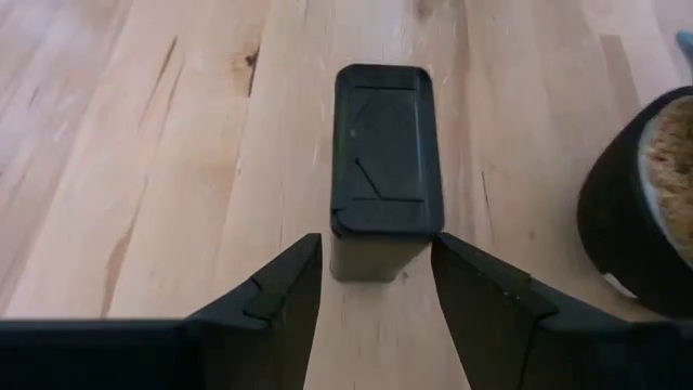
I want to touch the dark grey-black tin located at (386,152). How should I move, in my own frame? A rough figure will do. Reply in plain English. The move is 0 centimetres right, 3 centimetres up and 0 centimetres back.
Is the gap between the fingertips and the dark pot located at (645,207) smaller than 20 centimetres? Reply YES or NO. YES
